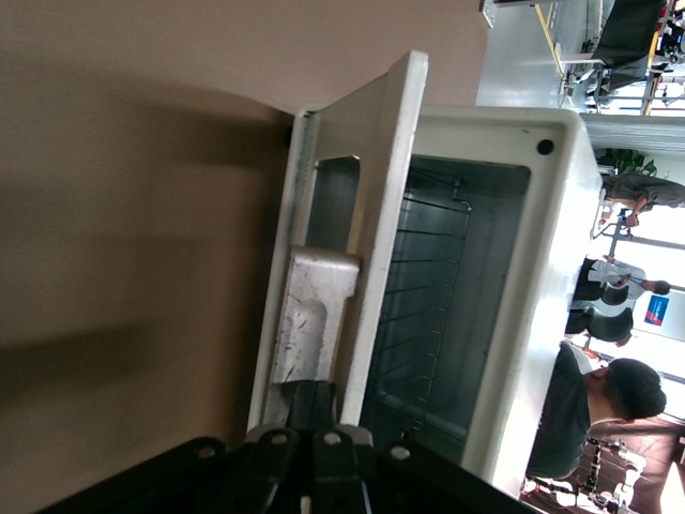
1. For this photo, is the point at x=199, y=167 or the point at x=571, y=375 closer to the camera?
The point at x=199, y=167, by the look of it.
2. What is the direct line distance between the point at x=571, y=375 and the point at x=199, y=167, in cm?
Roughly 145.4 centimetres in a straight line.
3. For this image, is the camera closer to the point at x=56, y=292 or not, when compared with the point at x=260, y=90?
Yes
4. Estimate the camera's range to the point at x=330, y=198. Give it in cm.
About 28.2 centimetres.
5. the point at x=390, y=421 further from lens than the point at x=100, y=246
Yes
